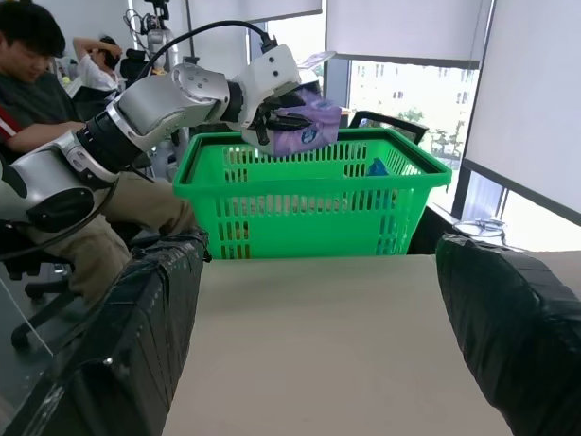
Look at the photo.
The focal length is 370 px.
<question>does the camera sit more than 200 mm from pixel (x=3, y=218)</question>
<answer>yes</answer>
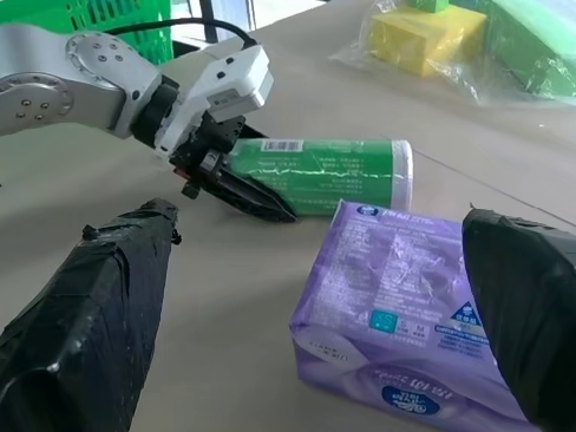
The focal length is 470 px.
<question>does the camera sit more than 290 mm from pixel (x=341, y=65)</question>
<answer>yes</answer>
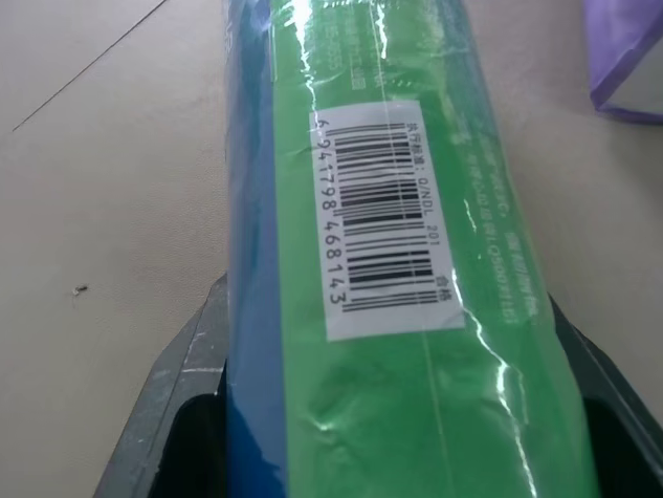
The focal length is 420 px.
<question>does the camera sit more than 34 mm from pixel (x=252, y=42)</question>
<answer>yes</answer>
